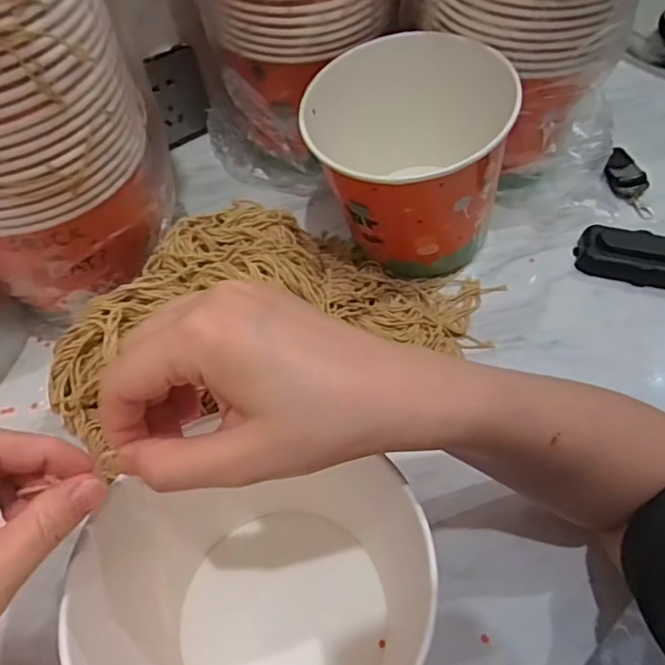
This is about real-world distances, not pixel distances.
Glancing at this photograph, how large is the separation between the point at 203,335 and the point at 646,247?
1.483 ft

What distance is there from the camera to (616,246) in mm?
513

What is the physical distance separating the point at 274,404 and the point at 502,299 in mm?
348

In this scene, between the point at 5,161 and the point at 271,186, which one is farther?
the point at 271,186

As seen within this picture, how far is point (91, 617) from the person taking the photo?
0.266 metres

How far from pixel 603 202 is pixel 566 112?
10.7cm

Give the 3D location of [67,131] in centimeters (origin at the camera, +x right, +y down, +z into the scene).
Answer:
(-16.0, -12.1, 35.8)

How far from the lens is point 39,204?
0.381 metres

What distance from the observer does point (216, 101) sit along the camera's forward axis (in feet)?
2.017

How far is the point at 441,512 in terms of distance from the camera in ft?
1.347

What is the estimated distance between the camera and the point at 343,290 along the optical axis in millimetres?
440

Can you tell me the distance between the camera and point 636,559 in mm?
298

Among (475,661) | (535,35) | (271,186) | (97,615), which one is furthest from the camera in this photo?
(271,186)

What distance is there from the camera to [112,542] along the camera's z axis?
0.945 ft

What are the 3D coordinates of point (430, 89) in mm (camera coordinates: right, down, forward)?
(104, -257, 613)

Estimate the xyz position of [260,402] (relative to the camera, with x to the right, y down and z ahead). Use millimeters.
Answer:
(-26, 26, 212)

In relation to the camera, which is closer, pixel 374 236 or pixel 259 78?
pixel 374 236

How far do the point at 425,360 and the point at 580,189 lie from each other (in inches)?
14.95

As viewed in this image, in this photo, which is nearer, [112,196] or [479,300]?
[112,196]

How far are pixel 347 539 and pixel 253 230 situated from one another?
0.761 ft

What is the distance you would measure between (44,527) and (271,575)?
0.606ft

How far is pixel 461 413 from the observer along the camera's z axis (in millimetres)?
239

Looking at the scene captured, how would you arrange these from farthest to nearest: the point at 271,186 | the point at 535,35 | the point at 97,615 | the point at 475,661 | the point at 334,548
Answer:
1. the point at 271,186
2. the point at 535,35
3. the point at 334,548
4. the point at 475,661
5. the point at 97,615
